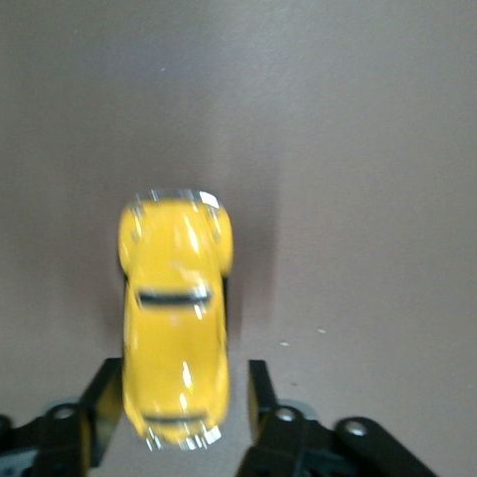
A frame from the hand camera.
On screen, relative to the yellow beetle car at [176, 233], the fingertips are lower.
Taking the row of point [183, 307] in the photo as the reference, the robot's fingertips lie below it.
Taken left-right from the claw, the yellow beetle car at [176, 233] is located 0.3 cm to the left.
